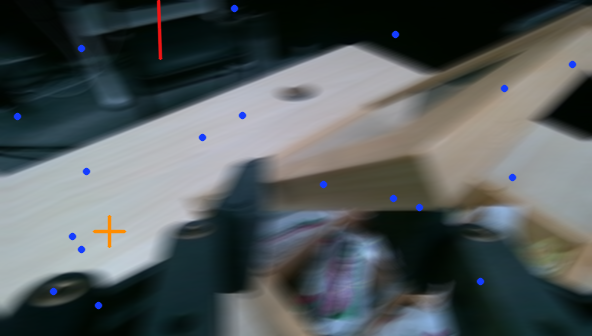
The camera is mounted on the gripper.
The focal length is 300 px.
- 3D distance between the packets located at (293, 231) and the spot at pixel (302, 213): 0.6 in
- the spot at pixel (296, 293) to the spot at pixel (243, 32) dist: 44.2 in
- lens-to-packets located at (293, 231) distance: 9.3 in
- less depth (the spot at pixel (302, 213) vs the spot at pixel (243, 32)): the spot at pixel (302, 213)
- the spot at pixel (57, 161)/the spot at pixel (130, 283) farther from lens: the spot at pixel (57, 161)
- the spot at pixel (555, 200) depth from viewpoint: 14.2 in
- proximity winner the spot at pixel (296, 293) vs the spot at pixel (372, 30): the spot at pixel (296, 293)
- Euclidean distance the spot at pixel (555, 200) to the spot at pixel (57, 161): 24.7 in
